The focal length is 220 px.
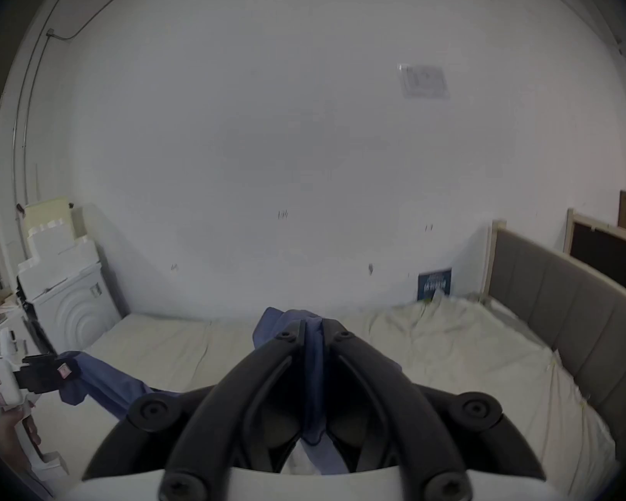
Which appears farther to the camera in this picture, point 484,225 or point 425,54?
point 484,225

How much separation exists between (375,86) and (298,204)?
581mm

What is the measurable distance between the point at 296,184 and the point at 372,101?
0.46m

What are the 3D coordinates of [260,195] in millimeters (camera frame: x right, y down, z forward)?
(-213, -220, 856)

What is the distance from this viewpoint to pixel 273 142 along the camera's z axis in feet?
2.57

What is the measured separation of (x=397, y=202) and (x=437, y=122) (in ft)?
1.28

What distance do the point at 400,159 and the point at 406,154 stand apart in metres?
0.04

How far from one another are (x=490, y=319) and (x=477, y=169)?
2.075 ft

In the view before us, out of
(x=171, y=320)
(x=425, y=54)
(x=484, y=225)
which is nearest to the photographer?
(x=425, y=54)

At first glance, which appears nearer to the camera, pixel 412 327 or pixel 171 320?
pixel 412 327

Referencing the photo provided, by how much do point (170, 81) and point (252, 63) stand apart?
44.6 cm

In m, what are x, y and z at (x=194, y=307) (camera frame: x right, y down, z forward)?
(-0.647, 0.322, 1.071)

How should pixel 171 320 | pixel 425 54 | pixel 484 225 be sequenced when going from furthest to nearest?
pixel 171 320, pixel 484 225, pixel 425 54

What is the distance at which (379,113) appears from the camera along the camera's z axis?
2.346ft

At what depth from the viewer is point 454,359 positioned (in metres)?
0.55

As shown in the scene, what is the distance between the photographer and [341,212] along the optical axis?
855 millimetres

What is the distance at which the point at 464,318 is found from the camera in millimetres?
691

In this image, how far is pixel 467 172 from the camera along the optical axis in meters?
0.75

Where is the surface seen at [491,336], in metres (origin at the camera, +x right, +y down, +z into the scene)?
(0.612, 0.312, 0.554)

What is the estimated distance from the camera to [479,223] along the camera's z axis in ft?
2.69

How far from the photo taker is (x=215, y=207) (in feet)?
2.90

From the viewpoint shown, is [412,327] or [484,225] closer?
[412,327]

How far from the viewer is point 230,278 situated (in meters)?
0.99
